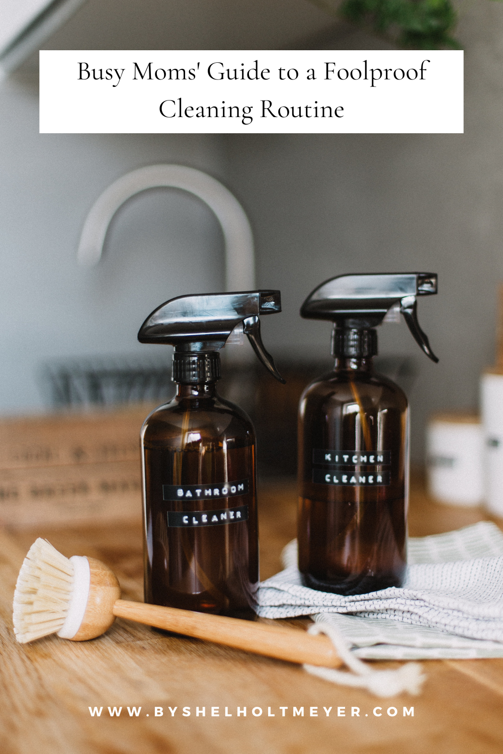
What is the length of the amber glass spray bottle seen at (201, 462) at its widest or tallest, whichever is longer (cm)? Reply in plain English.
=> Somewhere around 20.3 cm.
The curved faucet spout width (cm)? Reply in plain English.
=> 15.0 cm, roughly.
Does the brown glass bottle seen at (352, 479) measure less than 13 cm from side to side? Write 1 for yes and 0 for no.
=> 1
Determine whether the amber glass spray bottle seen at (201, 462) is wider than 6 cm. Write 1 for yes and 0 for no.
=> 1
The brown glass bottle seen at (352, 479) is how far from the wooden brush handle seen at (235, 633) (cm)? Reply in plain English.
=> About 13.4 cm, straight-line.
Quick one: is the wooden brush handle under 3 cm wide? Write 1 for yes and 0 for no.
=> 1
